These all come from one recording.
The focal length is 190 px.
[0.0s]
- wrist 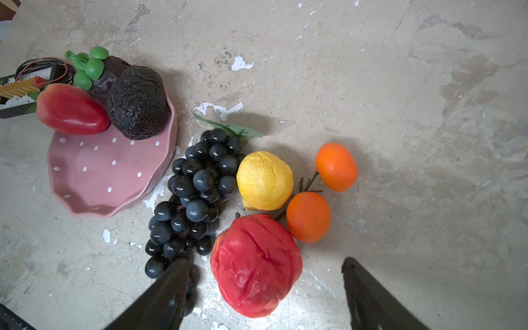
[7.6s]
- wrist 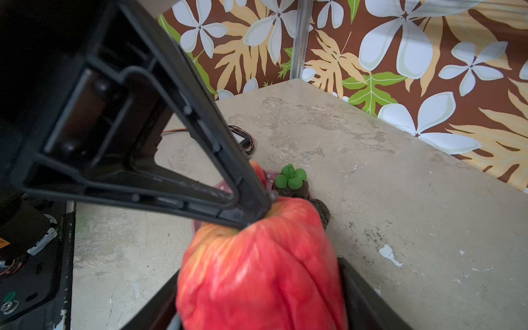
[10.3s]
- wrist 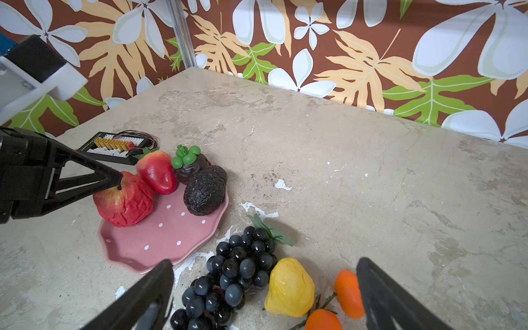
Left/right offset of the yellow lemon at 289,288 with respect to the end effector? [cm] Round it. right by 3 cm
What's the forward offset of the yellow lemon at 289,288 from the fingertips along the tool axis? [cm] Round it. 6 cm
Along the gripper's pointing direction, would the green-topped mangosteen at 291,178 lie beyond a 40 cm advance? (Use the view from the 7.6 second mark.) no
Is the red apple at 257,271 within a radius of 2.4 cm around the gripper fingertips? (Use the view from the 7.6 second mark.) no
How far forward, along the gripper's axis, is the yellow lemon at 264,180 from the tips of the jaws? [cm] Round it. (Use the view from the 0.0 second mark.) 7 cm
